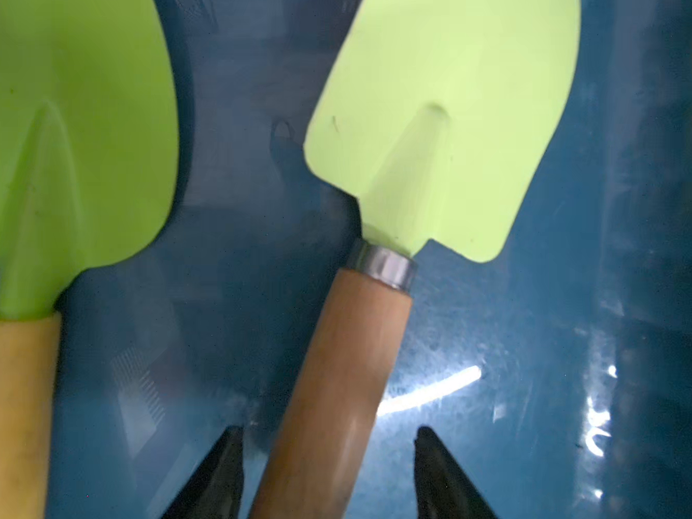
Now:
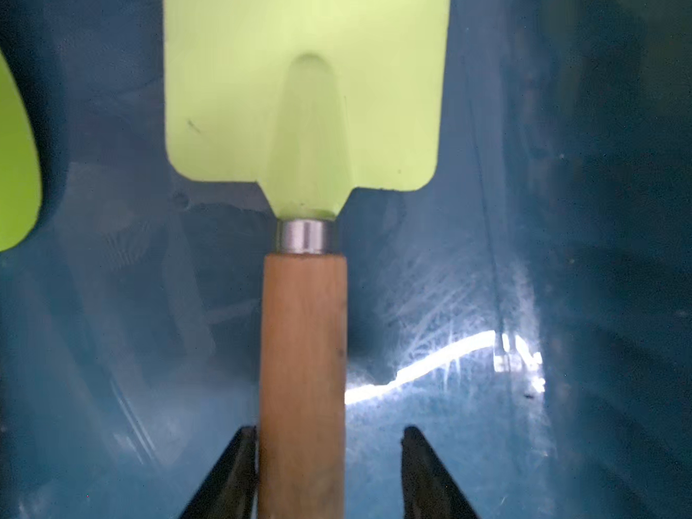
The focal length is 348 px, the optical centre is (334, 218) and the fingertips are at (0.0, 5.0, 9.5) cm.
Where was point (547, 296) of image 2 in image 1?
[618, 365]
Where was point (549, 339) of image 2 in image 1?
[617, 401]
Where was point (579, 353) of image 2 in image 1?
[643, 417]
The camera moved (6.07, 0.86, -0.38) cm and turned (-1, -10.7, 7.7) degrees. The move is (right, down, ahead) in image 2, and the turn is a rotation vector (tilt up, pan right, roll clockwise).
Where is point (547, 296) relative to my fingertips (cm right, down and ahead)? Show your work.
Match in image 1: (618, 365)
Lens distortion: small
Corrected for the turn = (618, 365) rotated by (1, 10.7, -7.7) degrees = (767, 336)
Disparity in x = 767 - 547 = 220 px
Pixels from centre = 767 - 334 = 433 px
Depth = (focal length × move right - pixels from centre × move ahead) / disparity = (348 × 6.07 - 433 × (-0.38)) / 220 = (2112.36 - (-164.54)) / 220 = 2276.9 / 220 = 10.3 cm
Right of the camera = (x - centre x) × depth / focal length = (547 - 334) × 10.3 / 348 = 6.3 cm
Down from the camera = (y - centre y) × depth / focal length = (296 - 218) × 10.3 / 348 = 2.3 cm
From the fingertips = (right, down, depth) - fingertips = (6.3, 2.3, 10.3) - (0.0, 5.0, 9.5) = (6.3, -2.7, 0.8) cm
Is that point where the fingertips would close? no
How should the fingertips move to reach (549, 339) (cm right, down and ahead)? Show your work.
Match in image 1: (617, 401)
Lens distortion: small
Corrected for the turn = (617, 401) rotated by (1, 10.7, -7.7) degrees = (771, 378)
Disparity in x = 771 - 549 = 222 px
Pixels from centre = 771 - 334 = 437 px
Depth = (focal length × move right - pixels from centre × move ahead) / disparity = (348 × 6.07 - 437 × (-0.38)) / 222 = (2112.36 - (-166.06)) / 222 = 2278.42 / 222 = 10.3 cm
Right of the camera ≈ 6.4 cm
Down from the camera ≈ 3.4 cm
From the fingertips = (right, down, depth) - fingertips = (6.4, 3.4, 10.3) - (0.0, 5.0, 9.5) = (6.4, -1.6, 0.8) cm
Is that point where the fingertips would close? no
